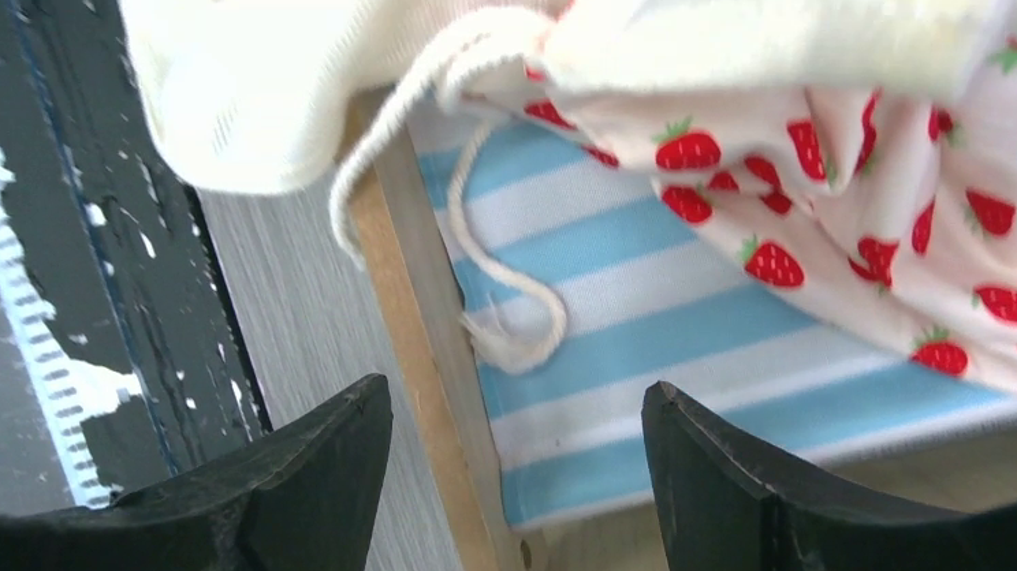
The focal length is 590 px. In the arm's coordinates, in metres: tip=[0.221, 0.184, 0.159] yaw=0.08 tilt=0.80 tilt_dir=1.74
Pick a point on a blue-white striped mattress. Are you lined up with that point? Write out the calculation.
Blue-white striped mattress: at (677, 321)
Going straight down, the gripper lands at: (533, 362)
Error right in the picture ~ 0.049 m
Error up in the picture ~ 0.015 m
Picture right, in the arm's axes = (cos(yaw), sin(yaw)) = (cos(0.08), sin(0.08)) = (0.997, 0.080)
Picture up, in the arm's axes = (-sin(yaw), cos(yaw)) = (-0.080, 0.997)
Move = error right * picture right + error up * picture up = 0.049 * (0.997, 0.080) + 0.015 * (-0.080, 0.997) = (0.048, 0.019) m
New position = tip + move = (0.221, 0.184) + (0.048, 0.019) = (0.269, 0.203) m
Distance to move = sqrt(0.048**2 + 0.019**2) = 0.052 m
Lined up (within 0.02 m)? 0.052 >= 0.02, so no
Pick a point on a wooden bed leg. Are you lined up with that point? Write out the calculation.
Wooden bed leg: at (416, 287)
Going straight down, the gripper lands at: (533, 362)
Error right in the picture ~ -0.034 m
Error up in the picture ~ 0.027 m
Picture right, in the arm's axes = (cos(yaw), sin(yaw)) = (cos(0.08), sin(0.08)) = (0.997, 0.080)
Picture up, in the arm's axes = (-sin(yaw), cos(yaw)) = (-0.080, 0.997)
Move = error right * picture right + error up * picture up = -0.034 * (0.997, 0.080) + 0.027 * (-0.080, 0.997) = (-0.036, 0.024) m
New position = tip + move = (0.221, 0.184) + (-0.036, 0.024) = (0.185, 0.208) m
Distance to move = sqrt((-0.036)**2 + 0.024**2) = 0.043 m
Lined up (within 0.02 m)? 0.043 >= 0.02, so no
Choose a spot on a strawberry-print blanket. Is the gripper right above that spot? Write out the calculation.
Strawberry-print blanket: at (915, 213)
Going straight down, the gripper lands at: (533, 362)
Error right in the picture ~ 0.103 m
Error up in the picture ~ 0.046 m
Picture right, in the arm's axes = (cos(yaw), sin(yaw)) = (cos(0.08), sin(0.08)) = (0.997, 0.080)
Picture up, in the arm's axes = (-sin(yaw), cos(yaw)) = (-0.080, 0.997)
Move = error right * picture right + error up * picture up = 0.103 * (0.997, 0.080) + 0.046 * (-0.080, 0.997) = (0.099, 0.054) m
New position = tip + move = (0.221, 0.184) + (0.099, 0.054) = (0.320, 0.238) m
Distance to move = sqrt(0.099**2 + 0.054**2) = 0.113 m
Lined up (within 0.02 m)? 0.113 >= 0.02, so no
